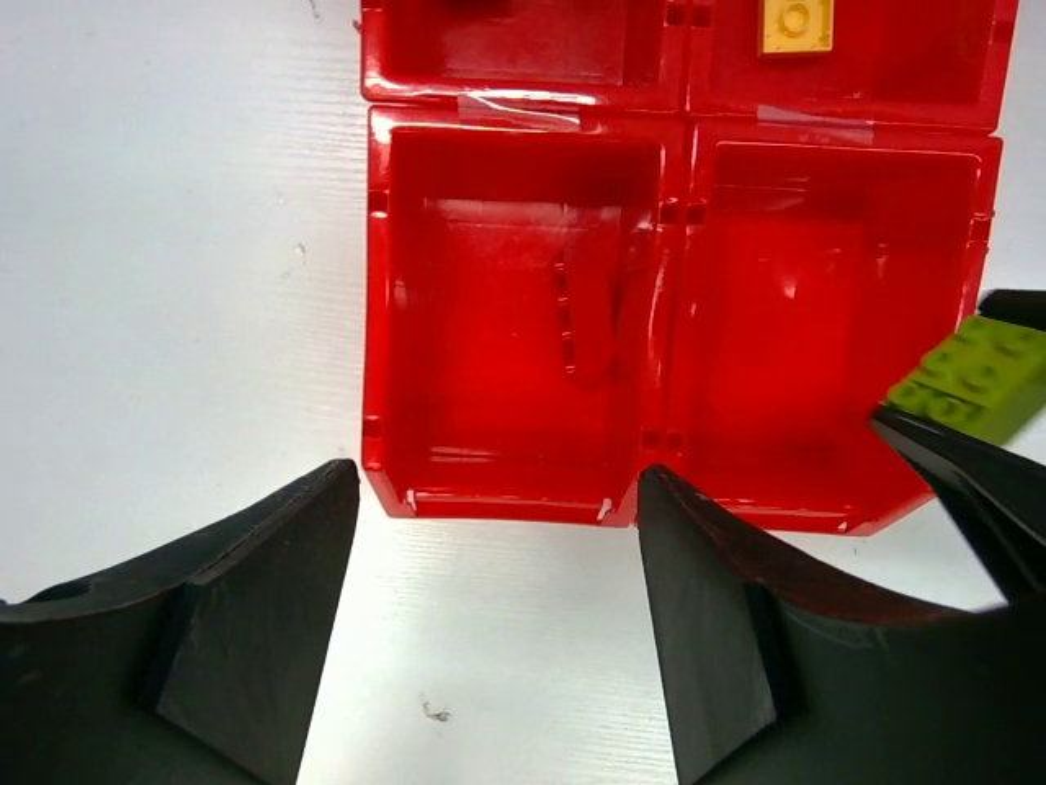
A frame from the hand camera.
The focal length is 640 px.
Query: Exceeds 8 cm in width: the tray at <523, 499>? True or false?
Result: true
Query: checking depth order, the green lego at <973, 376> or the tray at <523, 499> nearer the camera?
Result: the green lego
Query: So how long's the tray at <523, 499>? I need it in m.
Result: 0.170 m
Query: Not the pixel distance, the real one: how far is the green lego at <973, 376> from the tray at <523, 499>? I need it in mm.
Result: 179 mm
